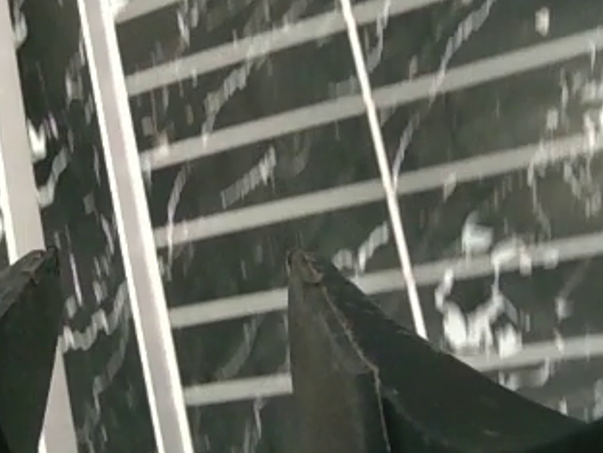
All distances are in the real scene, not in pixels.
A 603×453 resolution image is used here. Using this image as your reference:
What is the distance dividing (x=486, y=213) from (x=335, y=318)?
18.5cm

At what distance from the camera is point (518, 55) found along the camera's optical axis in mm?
279

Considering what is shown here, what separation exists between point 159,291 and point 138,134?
63mm

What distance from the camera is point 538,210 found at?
277 mm

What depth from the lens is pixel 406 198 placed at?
29.2 cm

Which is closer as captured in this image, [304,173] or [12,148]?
[12,148]

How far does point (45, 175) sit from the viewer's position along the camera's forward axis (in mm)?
347

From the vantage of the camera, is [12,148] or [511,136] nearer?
[12,148]

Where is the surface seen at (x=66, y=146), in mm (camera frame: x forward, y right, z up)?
(344, -99, 34)

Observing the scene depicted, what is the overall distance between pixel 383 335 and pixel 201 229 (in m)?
0.224

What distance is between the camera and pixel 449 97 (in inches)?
11.30

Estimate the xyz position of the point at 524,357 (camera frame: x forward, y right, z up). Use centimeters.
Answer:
(27.9, 7.0, -4.1)

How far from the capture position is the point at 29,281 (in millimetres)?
123

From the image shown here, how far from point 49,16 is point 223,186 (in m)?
0.113

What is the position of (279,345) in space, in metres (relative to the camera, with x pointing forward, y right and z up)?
(0.309, -0.009, -0.043)

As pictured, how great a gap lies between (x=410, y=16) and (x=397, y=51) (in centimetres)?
1.3

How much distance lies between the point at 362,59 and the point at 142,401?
15.6 cm

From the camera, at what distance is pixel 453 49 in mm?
287

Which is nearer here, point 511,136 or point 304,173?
point 511,136

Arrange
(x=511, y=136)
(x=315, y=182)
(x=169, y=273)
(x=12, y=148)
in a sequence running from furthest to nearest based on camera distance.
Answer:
(x=169, y=273), (x=315, y=182), (x=511, y=136), (x=12, y=148)

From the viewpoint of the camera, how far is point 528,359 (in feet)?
0.914

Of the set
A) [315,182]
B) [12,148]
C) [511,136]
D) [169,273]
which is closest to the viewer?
[12,148]

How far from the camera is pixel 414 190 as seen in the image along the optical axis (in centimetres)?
29.1
